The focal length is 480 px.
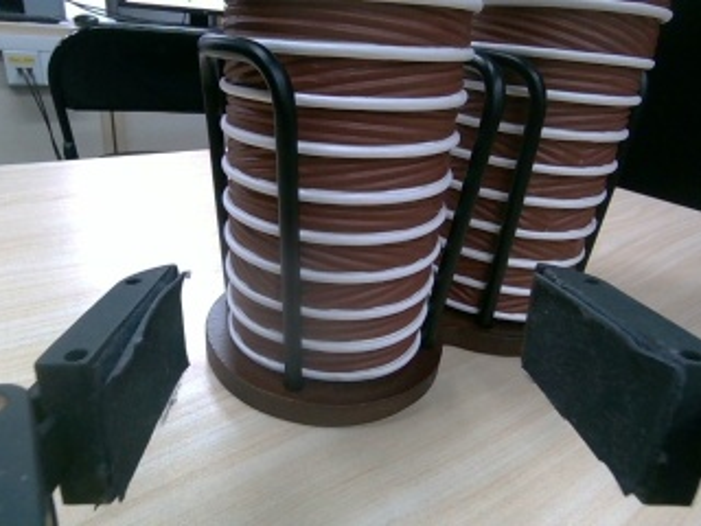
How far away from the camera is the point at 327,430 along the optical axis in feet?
0.58

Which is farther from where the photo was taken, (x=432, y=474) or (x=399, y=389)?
(x=399, y=389)

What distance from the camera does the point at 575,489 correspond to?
0.551 feet

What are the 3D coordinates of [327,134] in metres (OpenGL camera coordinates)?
(-0.007, 0.038, -0.141)

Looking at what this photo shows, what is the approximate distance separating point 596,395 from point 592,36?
0.506 ft

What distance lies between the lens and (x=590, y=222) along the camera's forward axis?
0.22 metres

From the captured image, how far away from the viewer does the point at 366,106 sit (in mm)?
137

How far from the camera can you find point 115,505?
0.14 metres

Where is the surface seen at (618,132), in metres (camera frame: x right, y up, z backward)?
(0.110, 0.054, -0.205)

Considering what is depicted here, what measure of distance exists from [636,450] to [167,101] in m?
1.06

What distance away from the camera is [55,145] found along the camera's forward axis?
4.302 feet

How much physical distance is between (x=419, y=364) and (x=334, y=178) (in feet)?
0.30

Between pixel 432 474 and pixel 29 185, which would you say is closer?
pixel 432 474

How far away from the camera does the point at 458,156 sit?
0.641ft

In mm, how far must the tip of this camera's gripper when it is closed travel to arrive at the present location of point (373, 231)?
47

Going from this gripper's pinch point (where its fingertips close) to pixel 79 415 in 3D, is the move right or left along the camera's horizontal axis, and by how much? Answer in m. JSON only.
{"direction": "left", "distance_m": 0.038}

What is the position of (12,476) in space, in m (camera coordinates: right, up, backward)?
(-0.037, -0.023, -0.048)

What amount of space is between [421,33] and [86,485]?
0.440 feet

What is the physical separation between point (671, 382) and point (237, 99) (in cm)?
13.6

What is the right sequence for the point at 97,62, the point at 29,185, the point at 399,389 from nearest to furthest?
1. the point at 399,389
2. the point at 29,185
3. the point at 97,62

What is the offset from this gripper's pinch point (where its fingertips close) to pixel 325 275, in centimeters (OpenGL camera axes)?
(-0.9, 0.2, -4.7)

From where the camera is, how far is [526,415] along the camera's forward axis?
0.20 metres

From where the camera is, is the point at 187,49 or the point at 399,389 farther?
the point at 187,49

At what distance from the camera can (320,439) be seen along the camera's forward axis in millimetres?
172

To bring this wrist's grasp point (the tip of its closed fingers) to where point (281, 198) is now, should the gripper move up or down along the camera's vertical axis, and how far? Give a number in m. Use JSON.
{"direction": "up", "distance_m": 0.026}

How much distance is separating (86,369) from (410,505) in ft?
0.41

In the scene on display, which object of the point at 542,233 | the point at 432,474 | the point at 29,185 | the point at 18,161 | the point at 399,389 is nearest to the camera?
the point at 432,474
